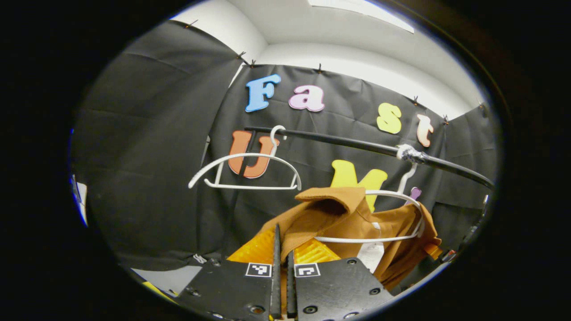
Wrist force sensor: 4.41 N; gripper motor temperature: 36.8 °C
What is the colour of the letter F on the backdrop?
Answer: Blue
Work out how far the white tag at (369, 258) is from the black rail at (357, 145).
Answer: 22.9cm
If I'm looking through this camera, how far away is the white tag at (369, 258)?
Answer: 15.3cm
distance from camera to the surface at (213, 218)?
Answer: 84.0cm
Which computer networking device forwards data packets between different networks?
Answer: A router
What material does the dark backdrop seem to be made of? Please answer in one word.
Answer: Fabric
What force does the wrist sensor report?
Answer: 4.41 N
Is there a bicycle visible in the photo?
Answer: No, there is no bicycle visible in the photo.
